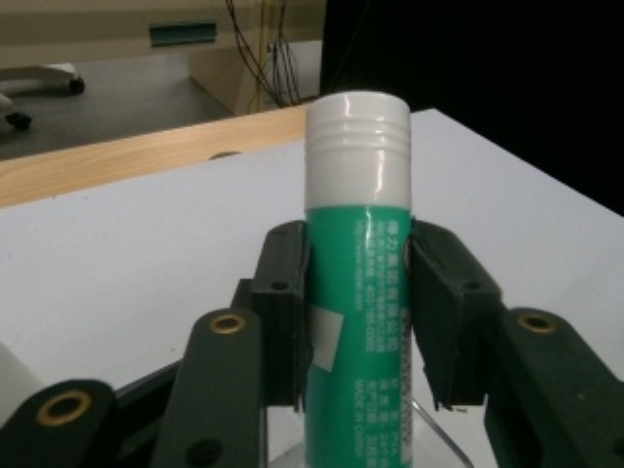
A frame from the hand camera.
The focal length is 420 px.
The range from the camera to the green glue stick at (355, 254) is 9.0 centimetres.
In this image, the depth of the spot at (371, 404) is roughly 8.7 centimetres.
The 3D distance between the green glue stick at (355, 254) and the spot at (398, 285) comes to 1.2 centimetres.
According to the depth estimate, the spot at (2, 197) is 31.1 centimetres from the camera.
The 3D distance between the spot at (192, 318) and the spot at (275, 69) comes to 145.6 centimetres.
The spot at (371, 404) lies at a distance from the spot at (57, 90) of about 196.4 centimetres.
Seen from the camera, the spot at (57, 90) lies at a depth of 165.5 centimetres.
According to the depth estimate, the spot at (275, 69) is 153.4 centimetres from the camera.
